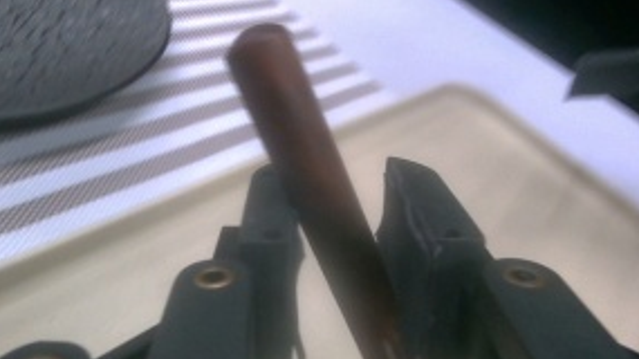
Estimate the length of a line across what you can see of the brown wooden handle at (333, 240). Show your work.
Real size ~ 1.1 cm
Edge pixels: (313, 249), (369, 225)
Size in pixels = sqrt((369 - 313)**2 + (249 - 225)**2) = 61 px
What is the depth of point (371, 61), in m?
0.378
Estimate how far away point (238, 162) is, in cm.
24.7
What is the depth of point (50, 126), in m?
0.221
